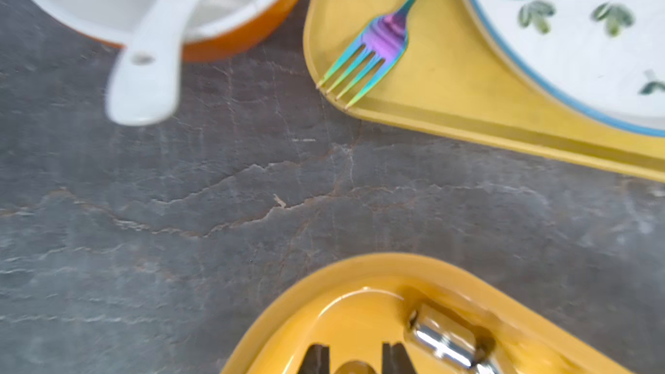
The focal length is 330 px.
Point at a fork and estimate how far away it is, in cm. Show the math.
Pixel: (381, 43)
Edges: (378, 16), (407, 42)
Size in pixels = √((407 − 378)² + (42 − 16)²) = 39 px
Actual size ≈ 1.9 cm
Distance = focal length × actual size / size in pixels = 330 × 1.9 / 39 = 16.1 cm
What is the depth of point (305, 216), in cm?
15.7
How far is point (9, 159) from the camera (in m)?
0.153
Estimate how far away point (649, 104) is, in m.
0.160
